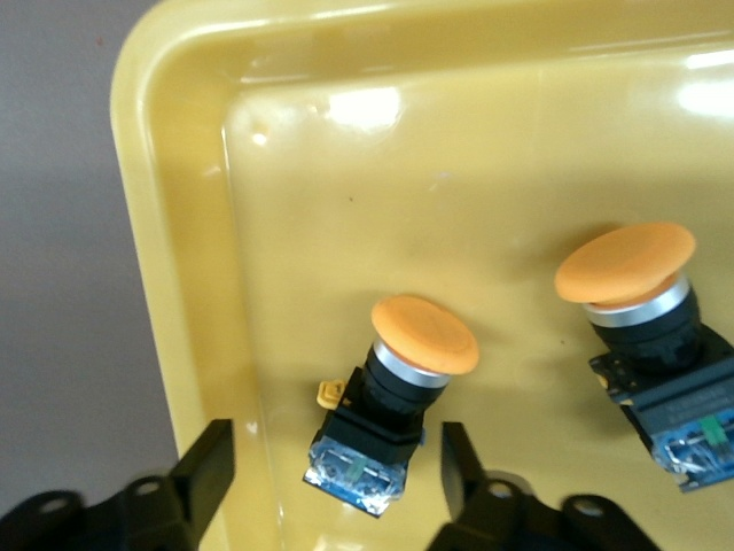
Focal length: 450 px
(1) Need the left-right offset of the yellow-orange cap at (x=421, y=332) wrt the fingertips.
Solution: right 1.1 inches
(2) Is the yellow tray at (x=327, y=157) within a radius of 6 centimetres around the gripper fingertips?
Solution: nope
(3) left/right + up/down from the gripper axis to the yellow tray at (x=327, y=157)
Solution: left 0.2 inches, then up 4.0 inches
